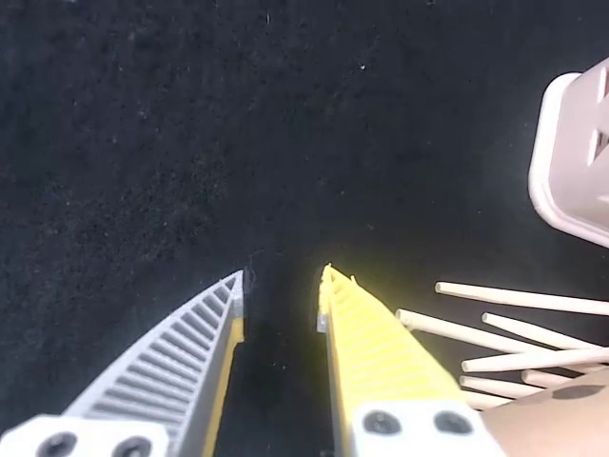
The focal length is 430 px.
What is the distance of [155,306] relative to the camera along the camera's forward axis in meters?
0.144

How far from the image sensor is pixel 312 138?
164 mm

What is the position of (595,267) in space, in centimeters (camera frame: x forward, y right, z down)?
(17.9, 12.5, 1.8)

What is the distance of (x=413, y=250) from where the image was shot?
16.5 centimetres

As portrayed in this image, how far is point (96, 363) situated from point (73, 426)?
7.8cm

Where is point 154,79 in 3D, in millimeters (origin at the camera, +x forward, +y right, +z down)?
(155, -50, -51)

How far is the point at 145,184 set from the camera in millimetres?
149

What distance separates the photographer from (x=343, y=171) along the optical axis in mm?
164

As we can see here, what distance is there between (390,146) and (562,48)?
0.324 feet

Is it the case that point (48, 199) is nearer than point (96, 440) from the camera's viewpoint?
No

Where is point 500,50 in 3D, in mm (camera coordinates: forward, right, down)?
(187, 89, -74)

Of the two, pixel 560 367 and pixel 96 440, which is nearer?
pixel 96 440

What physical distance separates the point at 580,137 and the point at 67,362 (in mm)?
191

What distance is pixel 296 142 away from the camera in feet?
0.533

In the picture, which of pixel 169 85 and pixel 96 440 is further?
pixel 169 85

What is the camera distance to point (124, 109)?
0.497 ft

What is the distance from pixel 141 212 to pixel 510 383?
14.7cm

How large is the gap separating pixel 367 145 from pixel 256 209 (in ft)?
0.167

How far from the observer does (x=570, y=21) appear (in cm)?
19.8

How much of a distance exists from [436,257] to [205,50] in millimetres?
117

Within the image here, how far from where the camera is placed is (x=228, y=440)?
0.467 ft
